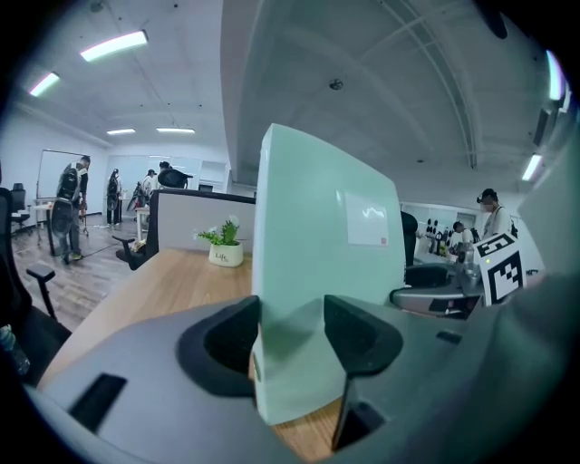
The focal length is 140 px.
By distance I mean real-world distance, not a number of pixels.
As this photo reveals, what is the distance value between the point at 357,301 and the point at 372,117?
404.9 centimetres

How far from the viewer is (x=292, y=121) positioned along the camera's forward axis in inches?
124.74

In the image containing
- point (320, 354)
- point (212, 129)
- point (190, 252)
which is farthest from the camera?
point (212, 129)

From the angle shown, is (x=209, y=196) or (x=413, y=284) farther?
(x=209, y=196)

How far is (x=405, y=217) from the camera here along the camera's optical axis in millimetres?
934

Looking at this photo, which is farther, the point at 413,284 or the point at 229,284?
the point at 229,284

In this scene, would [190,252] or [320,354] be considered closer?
[320,354]

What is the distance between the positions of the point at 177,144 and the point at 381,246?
5831mm

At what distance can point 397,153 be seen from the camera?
3374 mm

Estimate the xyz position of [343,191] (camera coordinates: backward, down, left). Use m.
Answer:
(-0.115, -0.034, -0.046)

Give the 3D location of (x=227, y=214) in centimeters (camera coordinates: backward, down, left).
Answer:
(-55.4, -6.7, 27.6)

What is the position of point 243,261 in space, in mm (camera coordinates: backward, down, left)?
(-521, 127, 191)

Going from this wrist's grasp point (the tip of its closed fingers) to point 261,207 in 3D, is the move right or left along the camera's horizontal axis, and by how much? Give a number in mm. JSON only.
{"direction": "left", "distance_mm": 29}

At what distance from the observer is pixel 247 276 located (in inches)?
16.40

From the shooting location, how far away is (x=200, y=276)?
35.0 cm

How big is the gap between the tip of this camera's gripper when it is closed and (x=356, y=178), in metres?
0.120

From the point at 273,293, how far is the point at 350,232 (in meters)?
0.081

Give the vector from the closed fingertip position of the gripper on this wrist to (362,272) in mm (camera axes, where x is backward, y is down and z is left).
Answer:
(-7, -13, -58)

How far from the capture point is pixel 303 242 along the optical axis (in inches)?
3.95

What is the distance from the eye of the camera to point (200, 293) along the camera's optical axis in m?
0.282

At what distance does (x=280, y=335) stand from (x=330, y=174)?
13.8 cm

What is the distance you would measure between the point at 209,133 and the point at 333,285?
522.9 centimetres

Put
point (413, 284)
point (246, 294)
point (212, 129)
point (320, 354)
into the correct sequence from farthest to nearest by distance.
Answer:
1. point (212, 129)
2. point (246, 294)
3. point (413, 284)
4. point (320, 354)

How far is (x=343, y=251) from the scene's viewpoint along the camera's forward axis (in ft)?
0.362

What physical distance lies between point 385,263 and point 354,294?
0.176 ft

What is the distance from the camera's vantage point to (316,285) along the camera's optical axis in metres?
0.101

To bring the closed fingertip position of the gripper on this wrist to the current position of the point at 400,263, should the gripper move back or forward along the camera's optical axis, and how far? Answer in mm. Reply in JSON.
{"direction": "forward", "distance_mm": 32}
